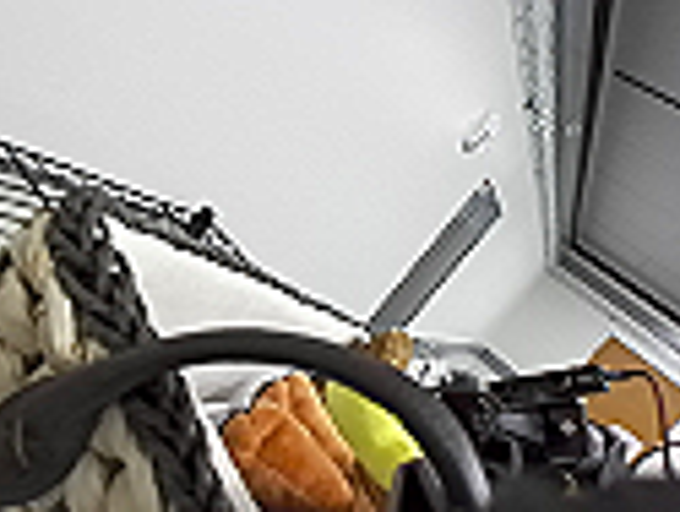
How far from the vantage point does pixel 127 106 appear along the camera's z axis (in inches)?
25.98

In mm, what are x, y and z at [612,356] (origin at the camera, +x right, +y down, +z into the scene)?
(2110, 782, 3716)

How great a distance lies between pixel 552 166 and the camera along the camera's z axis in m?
2.096

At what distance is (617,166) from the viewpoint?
8.429 ft

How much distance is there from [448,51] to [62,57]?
797 mm

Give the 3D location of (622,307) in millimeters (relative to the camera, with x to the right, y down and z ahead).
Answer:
(2245, 411, 3812)

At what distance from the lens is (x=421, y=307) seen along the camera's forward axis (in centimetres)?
228.8

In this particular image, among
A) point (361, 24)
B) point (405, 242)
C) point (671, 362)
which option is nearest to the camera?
point (361, 24)

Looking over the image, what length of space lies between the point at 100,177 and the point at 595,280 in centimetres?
406.6

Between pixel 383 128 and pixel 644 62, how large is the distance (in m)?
1.273

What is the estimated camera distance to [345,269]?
1.429 metres

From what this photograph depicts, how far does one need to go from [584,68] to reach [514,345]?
9.064 feet

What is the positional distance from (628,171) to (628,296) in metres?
1.666

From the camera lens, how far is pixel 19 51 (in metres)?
0.536

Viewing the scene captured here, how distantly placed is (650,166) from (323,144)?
2.037m

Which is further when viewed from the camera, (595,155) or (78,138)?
(595,155)

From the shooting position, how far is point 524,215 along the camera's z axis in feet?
8.179

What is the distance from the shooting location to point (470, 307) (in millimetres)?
3022

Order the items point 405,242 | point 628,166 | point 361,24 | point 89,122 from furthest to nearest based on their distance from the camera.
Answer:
point 628,166 > point 405,242 > point 361,24 > point 89,122

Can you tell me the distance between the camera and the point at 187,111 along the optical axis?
726 millimetres

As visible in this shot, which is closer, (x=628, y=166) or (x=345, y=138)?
(x=345, y=138)

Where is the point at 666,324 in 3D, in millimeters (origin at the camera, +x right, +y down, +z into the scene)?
(2472, 516, 3624)

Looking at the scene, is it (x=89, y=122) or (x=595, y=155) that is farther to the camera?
(x=595, y=155)
